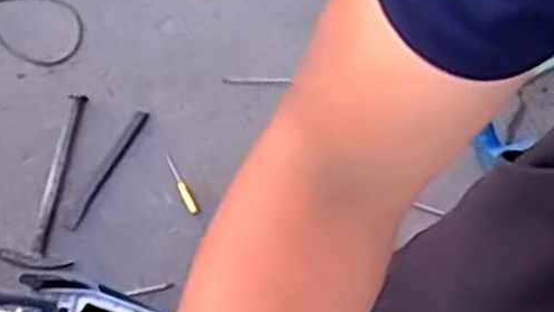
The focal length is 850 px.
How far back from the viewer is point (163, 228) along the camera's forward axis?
1438 millimetres

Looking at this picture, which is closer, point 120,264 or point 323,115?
point 323,115

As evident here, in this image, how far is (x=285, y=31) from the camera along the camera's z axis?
5.168 feet

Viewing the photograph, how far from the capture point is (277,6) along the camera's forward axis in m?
1.59

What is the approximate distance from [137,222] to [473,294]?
2.825 feet

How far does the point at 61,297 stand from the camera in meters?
0.81

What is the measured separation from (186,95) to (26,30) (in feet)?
1.13

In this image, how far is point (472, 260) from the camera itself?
65.7 cm

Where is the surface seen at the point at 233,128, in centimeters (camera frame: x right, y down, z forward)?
(-7.7, -4.9, 150.4)

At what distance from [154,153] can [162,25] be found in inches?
9.87

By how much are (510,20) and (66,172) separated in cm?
125.2

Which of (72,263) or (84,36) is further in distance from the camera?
(84,36)

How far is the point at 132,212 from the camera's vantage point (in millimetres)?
1445

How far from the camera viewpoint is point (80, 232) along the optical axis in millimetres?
1431

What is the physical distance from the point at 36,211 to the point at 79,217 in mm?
72

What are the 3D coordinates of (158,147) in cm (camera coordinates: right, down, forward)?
(-20.9, -1.5, 149.5)

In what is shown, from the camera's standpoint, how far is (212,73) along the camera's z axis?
154.2 cm

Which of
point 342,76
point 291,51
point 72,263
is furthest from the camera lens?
point 291,51

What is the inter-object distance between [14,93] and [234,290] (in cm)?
124.5

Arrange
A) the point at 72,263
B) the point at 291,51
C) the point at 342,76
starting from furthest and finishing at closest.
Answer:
the point at 291,51 > the point at 72,263 > the point at 342,76

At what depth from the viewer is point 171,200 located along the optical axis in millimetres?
1457

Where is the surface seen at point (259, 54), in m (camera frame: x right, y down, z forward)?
(-0.032, -0.186, 1.556)

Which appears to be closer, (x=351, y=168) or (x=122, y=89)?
(x=351, y=168)
